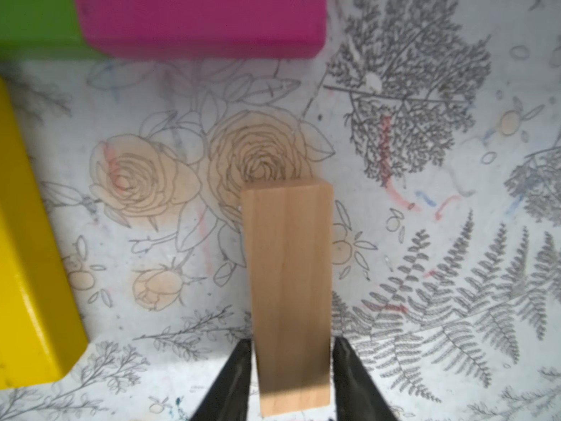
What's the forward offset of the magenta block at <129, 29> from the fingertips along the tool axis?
7mm
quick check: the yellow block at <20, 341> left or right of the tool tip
left
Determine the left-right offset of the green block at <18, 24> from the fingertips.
63mm to the left
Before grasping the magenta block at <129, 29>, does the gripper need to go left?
yes
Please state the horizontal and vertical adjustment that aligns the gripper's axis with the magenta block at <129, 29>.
40mm to the left, then 99mm up
